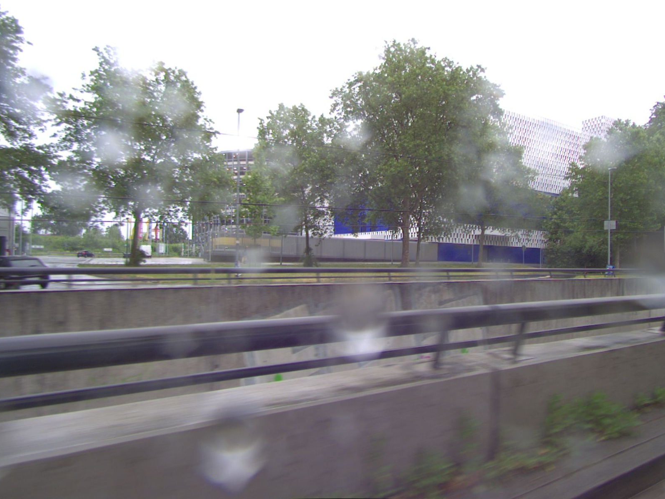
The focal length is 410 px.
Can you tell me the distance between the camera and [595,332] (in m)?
17.4

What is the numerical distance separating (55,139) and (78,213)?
7762 mm

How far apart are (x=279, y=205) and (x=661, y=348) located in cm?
3641

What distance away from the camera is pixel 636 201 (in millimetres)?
41877

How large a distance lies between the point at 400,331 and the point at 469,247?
199 feet

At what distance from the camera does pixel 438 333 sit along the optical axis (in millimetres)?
12906

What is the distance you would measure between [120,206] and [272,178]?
43.2ft

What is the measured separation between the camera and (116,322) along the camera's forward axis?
337 inches

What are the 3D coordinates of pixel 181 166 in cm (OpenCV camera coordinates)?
(-1323, -696, 3643)

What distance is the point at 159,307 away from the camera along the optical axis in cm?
890

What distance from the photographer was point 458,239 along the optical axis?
6752 cm

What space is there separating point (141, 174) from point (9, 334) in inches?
1186

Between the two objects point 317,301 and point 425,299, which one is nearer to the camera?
point 317,301

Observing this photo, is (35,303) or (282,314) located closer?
(35,303)

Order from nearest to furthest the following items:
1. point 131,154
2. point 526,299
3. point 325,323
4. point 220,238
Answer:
point 325,323 < point 526,299 < point 131,154 < point 220,238

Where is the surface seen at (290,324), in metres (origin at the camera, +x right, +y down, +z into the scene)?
(-1.06, 1.84, 10.42)

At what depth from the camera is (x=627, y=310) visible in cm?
1874

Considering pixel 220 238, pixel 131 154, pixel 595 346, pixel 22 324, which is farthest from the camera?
pixel 220 238

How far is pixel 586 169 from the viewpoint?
43.4m

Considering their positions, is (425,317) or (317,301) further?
(425,317)

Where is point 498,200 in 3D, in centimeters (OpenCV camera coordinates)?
(2081, -588, 5067)

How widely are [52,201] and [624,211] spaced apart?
51383 mm

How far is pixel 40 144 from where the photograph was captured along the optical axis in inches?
1343
